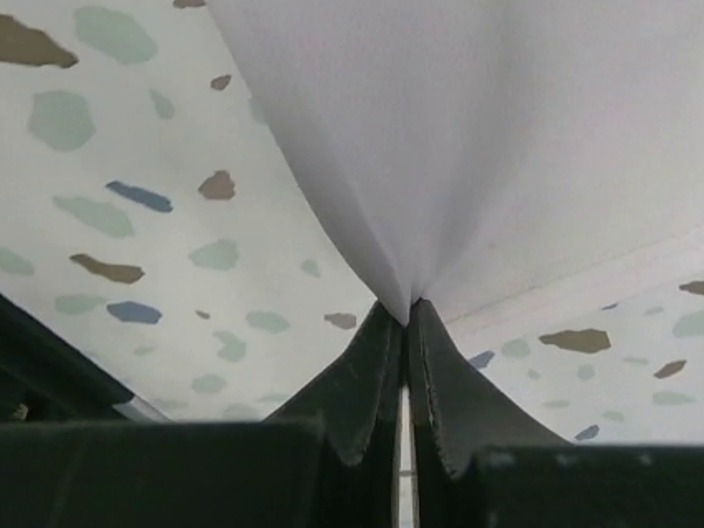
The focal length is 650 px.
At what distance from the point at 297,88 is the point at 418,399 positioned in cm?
8.1

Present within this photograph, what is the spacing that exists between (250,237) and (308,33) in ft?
0.21

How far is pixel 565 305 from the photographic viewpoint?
0.670 feet

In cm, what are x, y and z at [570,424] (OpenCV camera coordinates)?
(9.3, 6.9, 27.4)

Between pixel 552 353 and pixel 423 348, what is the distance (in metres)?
0.14

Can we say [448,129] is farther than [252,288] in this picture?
No

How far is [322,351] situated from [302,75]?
0.11m

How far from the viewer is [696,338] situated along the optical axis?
8.66 inches

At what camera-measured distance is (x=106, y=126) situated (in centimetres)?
15.0

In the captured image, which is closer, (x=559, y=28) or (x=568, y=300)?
(x=559, y=28)

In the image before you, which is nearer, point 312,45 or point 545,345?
point 312,45

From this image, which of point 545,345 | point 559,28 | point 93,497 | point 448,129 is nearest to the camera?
point 93,497

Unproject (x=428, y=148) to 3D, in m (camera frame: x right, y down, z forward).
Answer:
(0.018, -0.028, 0.155)

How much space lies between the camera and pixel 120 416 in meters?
0.26

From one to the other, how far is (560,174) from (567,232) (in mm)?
23

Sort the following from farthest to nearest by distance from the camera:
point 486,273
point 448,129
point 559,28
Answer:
point 486,273 → point 448,129 → point 559,28

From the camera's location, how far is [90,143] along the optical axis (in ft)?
0.51

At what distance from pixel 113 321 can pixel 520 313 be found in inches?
5.09

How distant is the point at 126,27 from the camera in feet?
0.43

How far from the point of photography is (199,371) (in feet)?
0.78

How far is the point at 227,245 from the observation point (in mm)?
183

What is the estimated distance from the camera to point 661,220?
17.3cm

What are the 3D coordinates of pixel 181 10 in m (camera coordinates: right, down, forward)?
(-0.033, -0.049, 0.127)
